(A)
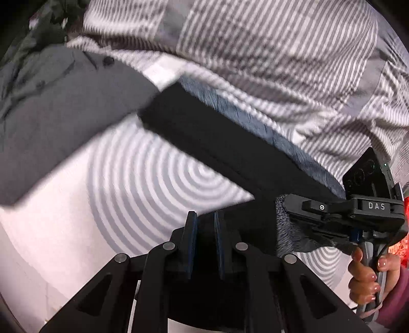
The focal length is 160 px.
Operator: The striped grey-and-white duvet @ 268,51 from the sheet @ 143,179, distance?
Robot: About 0.312 m
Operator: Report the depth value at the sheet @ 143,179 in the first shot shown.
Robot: About 0.182 m
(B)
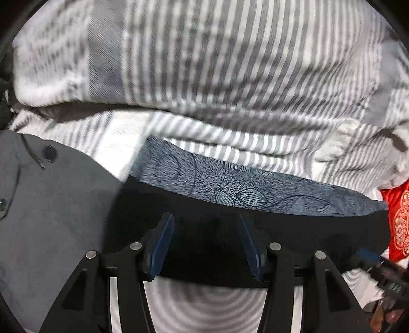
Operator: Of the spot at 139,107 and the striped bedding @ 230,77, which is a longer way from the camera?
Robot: The spot at 139,107
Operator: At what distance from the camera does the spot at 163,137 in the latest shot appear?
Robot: About 0.204 m
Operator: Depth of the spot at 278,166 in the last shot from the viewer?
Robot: About 0.231 m
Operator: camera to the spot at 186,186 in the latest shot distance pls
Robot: About 0.171 m
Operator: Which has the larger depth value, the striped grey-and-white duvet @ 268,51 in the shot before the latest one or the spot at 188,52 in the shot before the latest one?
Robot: The spot at 188,52 in the shot before the latest one
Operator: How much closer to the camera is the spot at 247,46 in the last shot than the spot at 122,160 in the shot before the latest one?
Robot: 0.058 m
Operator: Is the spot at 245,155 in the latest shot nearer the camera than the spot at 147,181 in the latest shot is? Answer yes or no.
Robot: No
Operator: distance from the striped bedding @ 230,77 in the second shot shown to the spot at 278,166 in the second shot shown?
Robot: About 0.153 m
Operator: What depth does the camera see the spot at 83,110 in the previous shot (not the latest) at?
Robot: About 0.158 m
